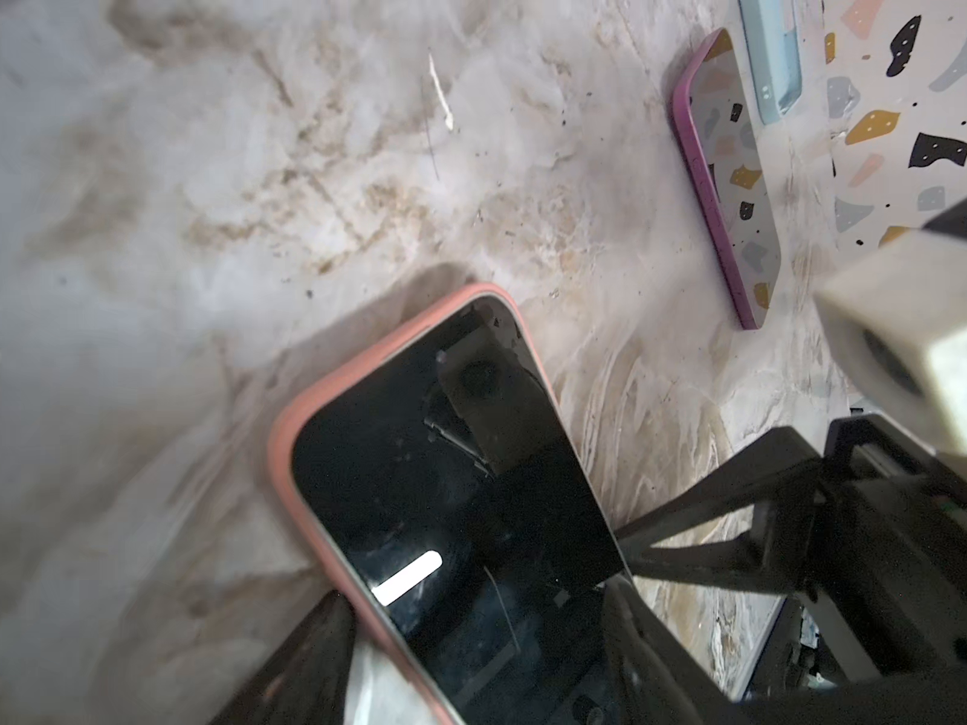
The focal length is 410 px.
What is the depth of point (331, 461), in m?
0.087
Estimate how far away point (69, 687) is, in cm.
6.9
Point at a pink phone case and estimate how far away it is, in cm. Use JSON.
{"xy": [280, 452], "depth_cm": 8.2}
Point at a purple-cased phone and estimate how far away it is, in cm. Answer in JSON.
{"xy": [721, 188], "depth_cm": 21.4}
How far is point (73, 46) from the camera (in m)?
0.069
